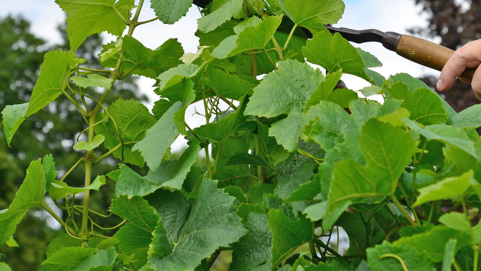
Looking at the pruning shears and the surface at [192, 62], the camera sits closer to the surface at [192, 62].
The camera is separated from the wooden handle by 91 centimeters.
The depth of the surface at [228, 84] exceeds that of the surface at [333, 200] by 16 centimeters.
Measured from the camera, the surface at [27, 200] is 81 centimeters away.
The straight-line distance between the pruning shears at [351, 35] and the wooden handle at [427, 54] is 9 centimeters.
